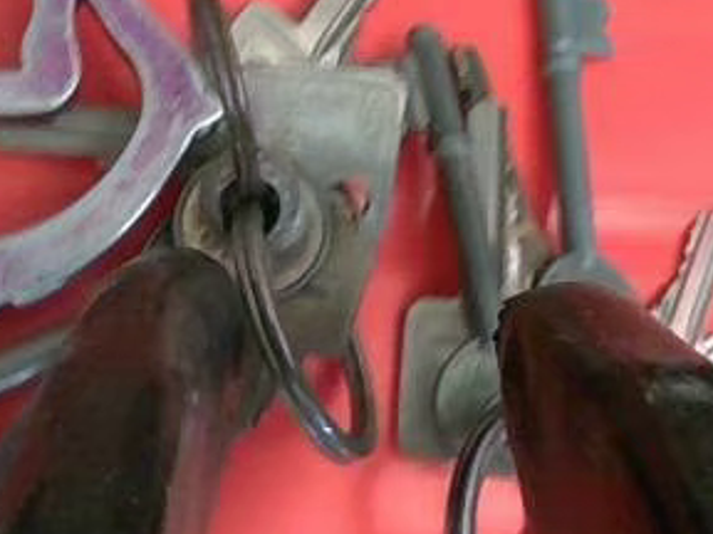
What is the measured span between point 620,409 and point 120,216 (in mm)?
62

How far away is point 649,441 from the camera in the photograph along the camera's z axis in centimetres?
6.9

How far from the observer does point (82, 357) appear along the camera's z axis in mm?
81

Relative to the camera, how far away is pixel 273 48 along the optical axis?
0.130 metres

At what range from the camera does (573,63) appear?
14.8 centimetres

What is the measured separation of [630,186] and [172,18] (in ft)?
0.244

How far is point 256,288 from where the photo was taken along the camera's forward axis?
0.376 ft

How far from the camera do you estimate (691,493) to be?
0.064 meters

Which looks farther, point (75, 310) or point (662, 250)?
point (662, 250)

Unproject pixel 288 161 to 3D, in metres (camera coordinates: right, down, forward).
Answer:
(-0.008, -0.013, 0.122)

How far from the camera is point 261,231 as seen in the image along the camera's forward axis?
0.114 m

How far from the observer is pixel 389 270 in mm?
136

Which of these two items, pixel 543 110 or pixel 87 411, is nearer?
pixel 87 411

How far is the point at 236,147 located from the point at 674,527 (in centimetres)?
7.1

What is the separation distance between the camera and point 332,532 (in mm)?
128

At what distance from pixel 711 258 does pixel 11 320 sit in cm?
10.5

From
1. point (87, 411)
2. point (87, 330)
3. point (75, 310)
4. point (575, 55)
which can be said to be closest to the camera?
point (87, 411)

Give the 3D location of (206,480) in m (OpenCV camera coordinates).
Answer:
(-0.012, 0.018, 0.082)

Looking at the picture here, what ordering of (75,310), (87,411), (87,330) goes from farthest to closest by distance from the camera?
(75,310) → (87,330) → (87,411)

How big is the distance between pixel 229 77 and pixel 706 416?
7.1cm

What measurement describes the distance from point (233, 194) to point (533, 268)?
48 mm

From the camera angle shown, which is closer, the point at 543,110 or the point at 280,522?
the point at 280,522

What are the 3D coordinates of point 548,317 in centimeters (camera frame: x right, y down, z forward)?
(1.8, 0.5, 9.4)
